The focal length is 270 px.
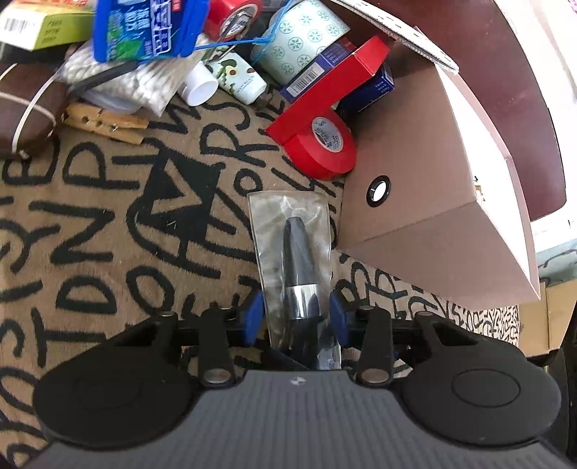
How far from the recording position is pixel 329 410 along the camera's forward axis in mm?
49

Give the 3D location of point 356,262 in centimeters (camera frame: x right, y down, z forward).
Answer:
(4.2, 1.4, 17.8)

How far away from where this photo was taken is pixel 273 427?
0.04m

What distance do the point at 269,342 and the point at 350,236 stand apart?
0.270 ft

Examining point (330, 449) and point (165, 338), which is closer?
point (330, 449)

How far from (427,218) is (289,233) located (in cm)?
7.3

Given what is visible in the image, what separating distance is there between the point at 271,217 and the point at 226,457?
0.12 metres

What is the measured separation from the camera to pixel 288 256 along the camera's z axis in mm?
136

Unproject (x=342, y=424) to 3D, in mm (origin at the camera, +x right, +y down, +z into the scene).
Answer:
(10, 37, 44)

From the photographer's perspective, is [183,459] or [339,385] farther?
[339,385]

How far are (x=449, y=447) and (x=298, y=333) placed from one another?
3.86 inches

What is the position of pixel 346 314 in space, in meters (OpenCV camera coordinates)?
(0.022, 0.031, 0.108)

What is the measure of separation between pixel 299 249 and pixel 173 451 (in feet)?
0.36

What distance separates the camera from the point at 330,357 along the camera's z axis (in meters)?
0.13

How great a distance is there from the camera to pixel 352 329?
3.93 inches

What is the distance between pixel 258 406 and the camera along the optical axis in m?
0.05

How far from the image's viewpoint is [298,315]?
0.13 metres

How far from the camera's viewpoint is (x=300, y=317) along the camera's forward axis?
0.13 m

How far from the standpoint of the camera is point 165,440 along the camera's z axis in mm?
37
